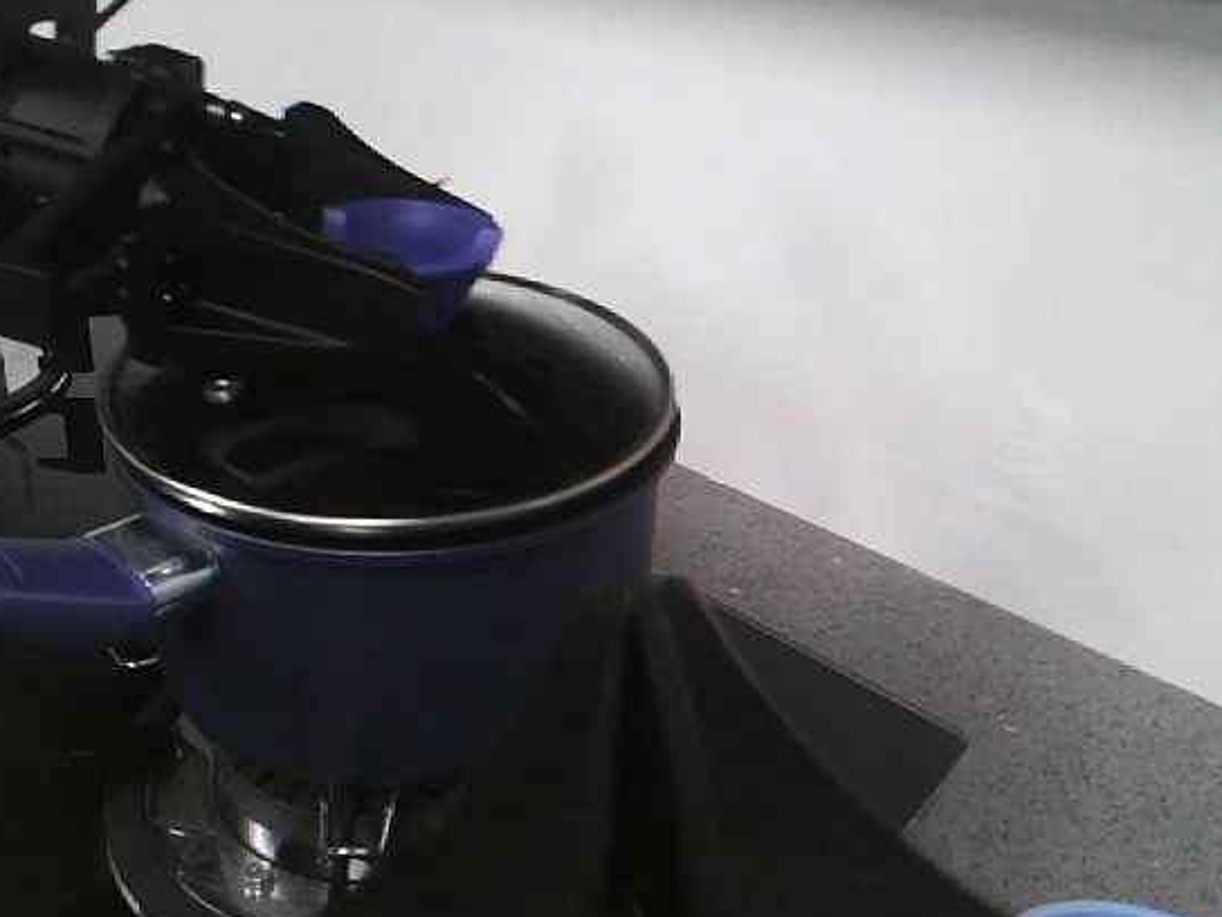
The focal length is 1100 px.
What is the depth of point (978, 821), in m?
0.410
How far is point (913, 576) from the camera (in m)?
0.554
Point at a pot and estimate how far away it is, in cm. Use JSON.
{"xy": [351, 563], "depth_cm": 26.4}
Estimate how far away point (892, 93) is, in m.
0.501
